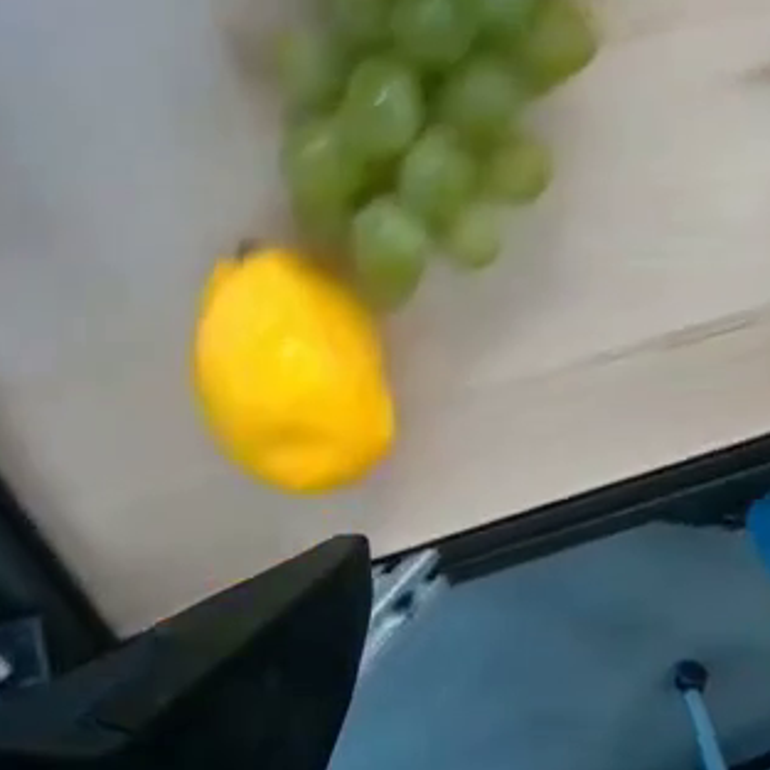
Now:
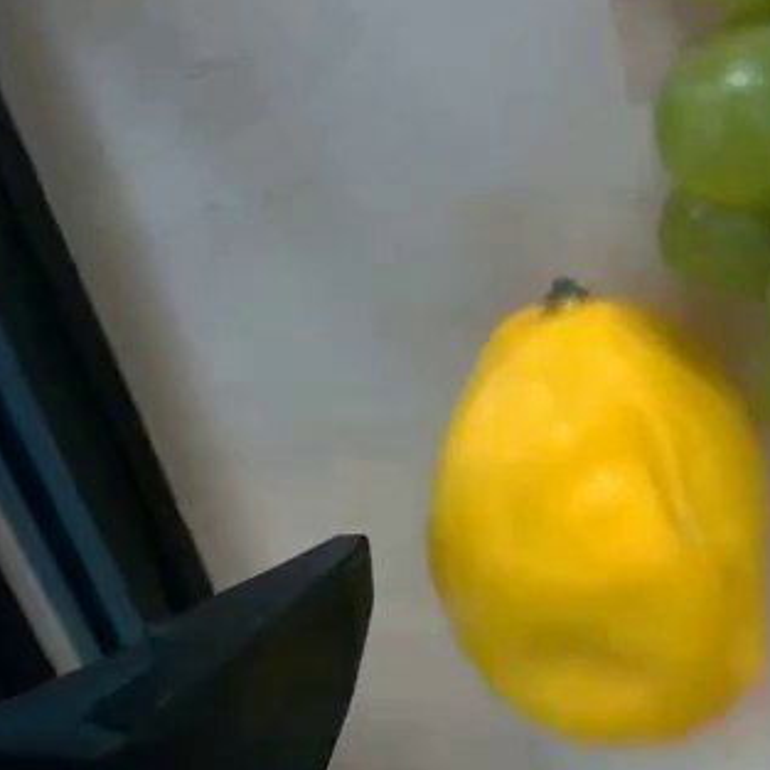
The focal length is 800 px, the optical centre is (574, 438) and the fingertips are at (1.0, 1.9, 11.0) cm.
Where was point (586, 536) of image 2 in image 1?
[290, 368]
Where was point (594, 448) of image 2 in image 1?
[280, 331]
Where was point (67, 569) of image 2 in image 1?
out of view
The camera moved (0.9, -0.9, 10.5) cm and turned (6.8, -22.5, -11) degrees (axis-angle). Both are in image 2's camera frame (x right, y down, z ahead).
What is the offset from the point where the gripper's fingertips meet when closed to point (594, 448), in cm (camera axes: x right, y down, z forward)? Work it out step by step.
Same point in image 1: (280, 331)
Lens distortion: small
With the camera's turn undone = (280, 331) rotated by (-6.8, 22.5, 11) degrees = (621, 409)
Disparity in y = 409 - 448 = -39 px
Pixels from centre = 409 - 438 = -29 px
Depth = (focal length × move down - pixels from centre × move ahead) / disparity = (800 × (-0.9) - (-29) × 10.5) / (-39) = (-720 - (-304.5)) / (-39) = -415.5 / (-39) = 10.7 cm
Right of the camera = (x - centre x) × depth / focal length = (594 - 574) × 10.7 / 800 = 0.3 cm
Down from the camera = (y - centre y) × depth / focal length = (448 - 438) × 10.7 / 800 = 0.1 cm
From the fingertips = (right, down, depth) - fingertips = (0.3, 0.1, 10.7) - (1.0, 1.9, 11.0) = (-0.7, -1.8, -0.3) cm
Between the fingers? maybe
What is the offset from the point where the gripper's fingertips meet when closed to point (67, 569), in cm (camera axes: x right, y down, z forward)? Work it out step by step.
Same point in image 1: out of view, so can't triangulate
Depth by eye ≈ 16.0 cm
Right of the camera ≈ -10.3 cm
Down from the camera ≈ 2.7 cm
From the fingertips = (right, down, depth) - fingertips = (-10.3, 2.7, 16.0) - (1.0, 1.9, 11.0) = (-11.3, 0.8, 5.0) cm
Between the fingers? no
